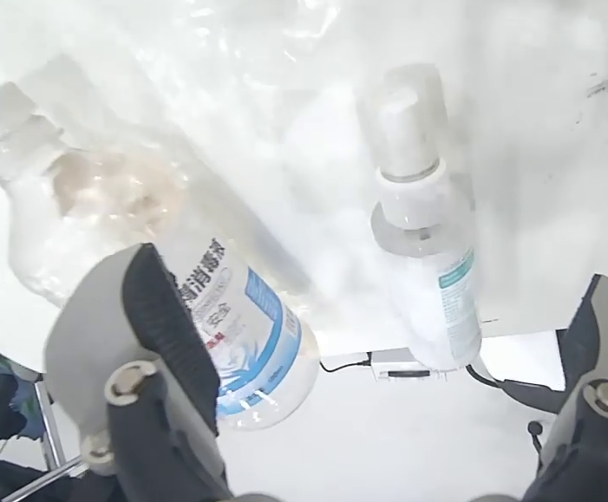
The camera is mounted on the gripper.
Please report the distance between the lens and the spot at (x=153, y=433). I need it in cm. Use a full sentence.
In camera coordinates, the spot at (x=153, y=433) has a depth of 7.6 cm.

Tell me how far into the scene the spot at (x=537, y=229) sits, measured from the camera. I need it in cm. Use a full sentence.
The spot at (x=537, y=229) appears at a camera distance of 17.4 cm.

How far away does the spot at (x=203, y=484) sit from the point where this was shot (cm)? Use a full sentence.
The distance between the lens and the spot at (x=203, y=484) is 7.1 cm.

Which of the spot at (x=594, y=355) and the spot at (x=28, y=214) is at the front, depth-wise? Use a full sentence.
From the camera's viewpoint, the closer of the spot at (x=594, y=355) and the spot at (x=28, y=214) is the spot at (x=594, y=355).

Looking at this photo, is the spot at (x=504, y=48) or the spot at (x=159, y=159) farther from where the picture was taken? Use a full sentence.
In this photo, of the spot at (x=504, y=48) and the spot at (x=159, y=159), the more distant one is the spot at (x=159, y=159).

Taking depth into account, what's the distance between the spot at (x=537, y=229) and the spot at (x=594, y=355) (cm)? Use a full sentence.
The real-world distance between the spot at (x=537, y=229) and the spot at (x=594, y=355) is approximately 10.0 cm.

